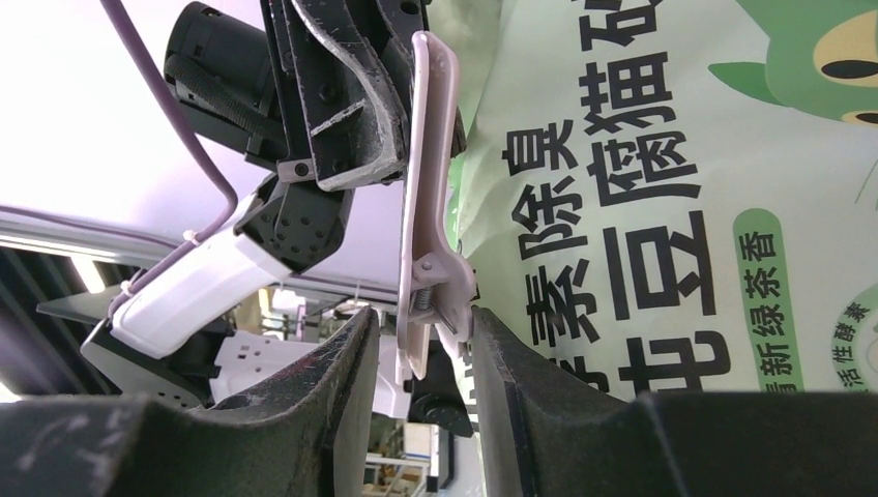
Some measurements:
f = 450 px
Seen from the wrist camera, the white clip seen at column 437, row 276 is offset from the fingertips by 3 millimeters right.
The depth of the white clip seen at column 437, row 276 is 138 millimeters.
